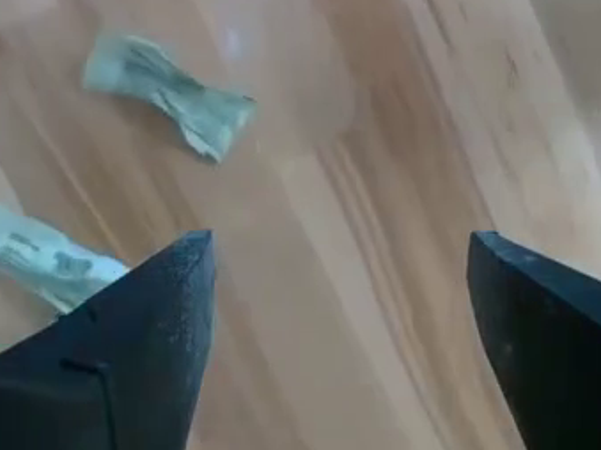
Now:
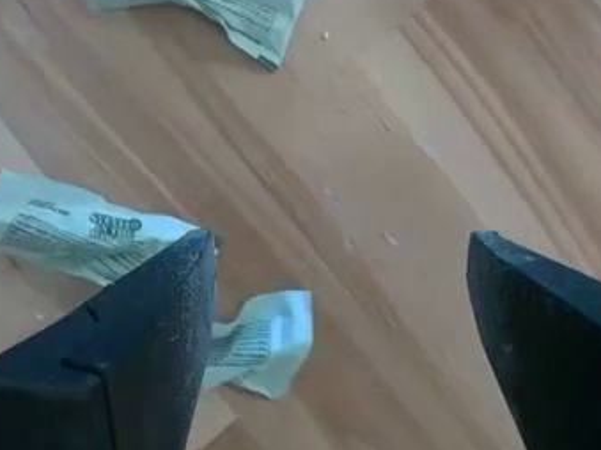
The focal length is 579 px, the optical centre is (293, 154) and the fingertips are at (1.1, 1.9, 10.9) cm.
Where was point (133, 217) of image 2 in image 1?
[87, 257]
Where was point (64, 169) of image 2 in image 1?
[40, 210]
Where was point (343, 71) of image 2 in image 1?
[264, 175]
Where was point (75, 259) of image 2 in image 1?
[39, 284]
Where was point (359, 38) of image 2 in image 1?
[282, 152]
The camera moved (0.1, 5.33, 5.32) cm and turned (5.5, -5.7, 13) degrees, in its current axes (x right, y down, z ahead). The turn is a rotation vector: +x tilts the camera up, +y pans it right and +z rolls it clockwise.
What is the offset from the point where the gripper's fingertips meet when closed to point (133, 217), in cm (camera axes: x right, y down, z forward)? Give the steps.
Same point in image 1: (87, 257)
Lens distortion: small
With the camera's turn undone = (87, 257) rotated by (-5.5, 5.7, -13) degrees = (179, 349)
Parallax in y = 349 - 217 = 132 px
Pixels from centre = 349 - 154 = 195 px
Depth = (focal length * move down - pixels from centre * move ahead) / parallax = (579 * 5.33 - 195 * 5.32) / 132 = (3086.07 - 1037.4) / 132 = 2048.67 / 132 = 15.5 cm
Right of the camera = (x - centre x) * depth / focal length = (133 - 293) * 15.5 / 579 = -4.3 cm
Down from the camera = (y - centre y) * depth / focal length = (217 - 154) * 15.5 / 579 = 1.7 cm
Offset = (right, down, depth) - fingertips = (-4.3, 1.7, 15.5) - (1.1, 1.9, 10.9) = (-5.4, -0.2, 4.6) cm
Between the fingers? no
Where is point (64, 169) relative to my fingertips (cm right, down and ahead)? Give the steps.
Same point in image 1: (40, 210)
Lens distortion: small
With the camera's turn undone = (40, 210) rotated by (-5.5, 5.7, -13) degrees = (126, 312)
Parallax in y = 312 - 169 = 143 px
Pixels from centre = 312 - 154 = 158 px
Depth = (focal length * move down - pixels from centre * move ahead) / parallax = (579 * 5.33 - 158 * 5.32) / 143 = (3086.07 - 840.56) / 143 = 2245.51 / 143 = 15.7 cm
Right of the camera = (x - centre x) * depth / focal length = (64 - 293) * 15.7 / 579 = -6.2 cm
Down from the camera = (y - centre y) * depth / focal length = (169 - 154) * 15.7 / 579 = 0.4 cm
Offset = (right, down, depth) - fingertips = (-6.2, 0.4, 15.7) - (1.1, 1.9, 10.9) = (-7.3, -1.5, 4.8) cm
Between the fingers? no
